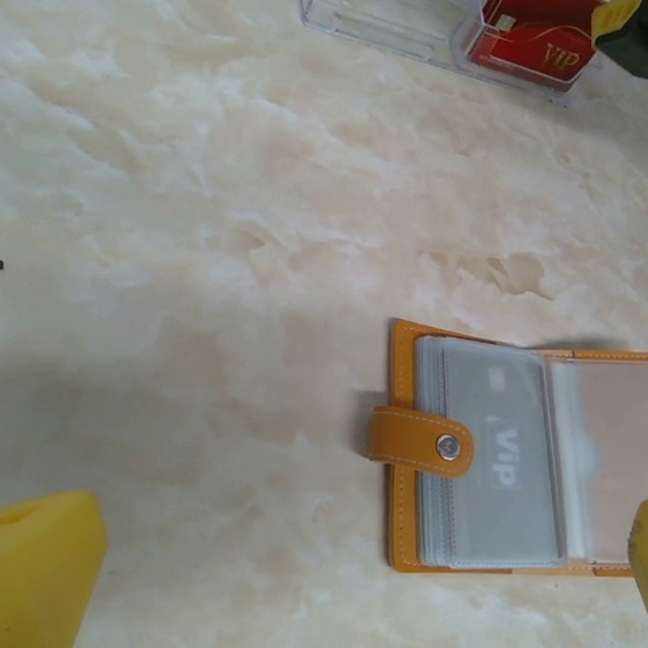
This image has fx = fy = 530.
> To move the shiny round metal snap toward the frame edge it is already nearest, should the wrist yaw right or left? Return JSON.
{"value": "left"}
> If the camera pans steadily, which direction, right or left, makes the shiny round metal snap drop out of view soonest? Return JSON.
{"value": "left"}
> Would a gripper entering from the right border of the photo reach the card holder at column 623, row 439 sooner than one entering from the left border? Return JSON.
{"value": "yes"}
